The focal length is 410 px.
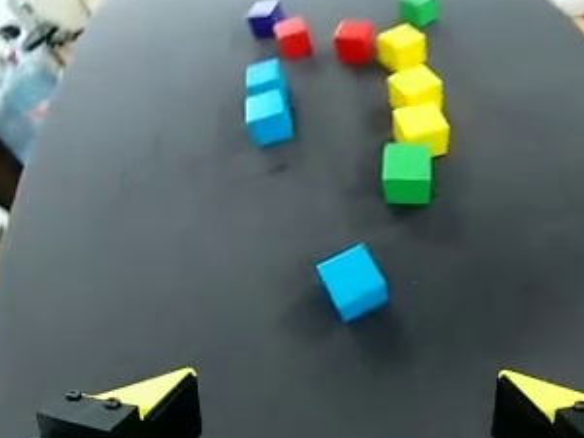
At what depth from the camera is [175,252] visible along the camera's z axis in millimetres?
305

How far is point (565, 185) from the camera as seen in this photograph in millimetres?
249

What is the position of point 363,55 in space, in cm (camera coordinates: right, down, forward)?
(6.4, -15.5, 35.9)

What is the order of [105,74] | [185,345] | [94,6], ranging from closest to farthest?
[185,345] < [105,74] < [94,6]

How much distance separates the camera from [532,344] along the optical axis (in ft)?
0.664

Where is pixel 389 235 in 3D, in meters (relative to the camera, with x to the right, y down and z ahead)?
(0.064, 0.011, 0.266)

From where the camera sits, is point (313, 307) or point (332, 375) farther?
point (313, 307)

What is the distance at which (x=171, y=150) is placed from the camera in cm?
36.8

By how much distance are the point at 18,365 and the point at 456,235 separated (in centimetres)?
37.8

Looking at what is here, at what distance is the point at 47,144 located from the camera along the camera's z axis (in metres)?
0.447

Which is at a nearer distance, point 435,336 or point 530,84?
point 435,336

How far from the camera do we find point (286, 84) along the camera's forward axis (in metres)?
0.372

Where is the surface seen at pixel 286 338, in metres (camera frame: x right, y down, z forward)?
(-0.005, 0.074, 0.247)

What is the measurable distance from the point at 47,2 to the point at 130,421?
7.305 feet

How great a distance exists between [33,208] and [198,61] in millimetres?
250

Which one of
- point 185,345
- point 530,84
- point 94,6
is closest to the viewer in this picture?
point 185,345

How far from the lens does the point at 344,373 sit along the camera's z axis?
0.744ft

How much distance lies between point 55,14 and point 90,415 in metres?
2.270

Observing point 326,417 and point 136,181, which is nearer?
point 326,417

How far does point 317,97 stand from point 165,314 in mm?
223

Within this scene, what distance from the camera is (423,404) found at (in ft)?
0.671

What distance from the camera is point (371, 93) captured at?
342 mm

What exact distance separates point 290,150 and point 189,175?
9.0cm
